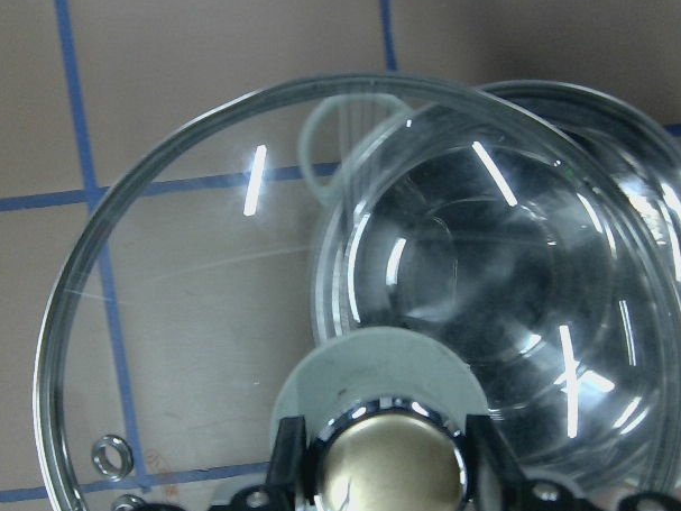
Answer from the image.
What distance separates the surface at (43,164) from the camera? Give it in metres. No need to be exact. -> 0.40 m
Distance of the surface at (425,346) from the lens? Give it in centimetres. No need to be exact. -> 16 cm
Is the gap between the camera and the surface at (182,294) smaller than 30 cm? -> No
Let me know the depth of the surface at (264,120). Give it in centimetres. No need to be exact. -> 40 cm
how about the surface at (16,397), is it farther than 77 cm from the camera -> No
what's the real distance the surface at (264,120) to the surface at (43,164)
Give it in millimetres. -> 175 mm
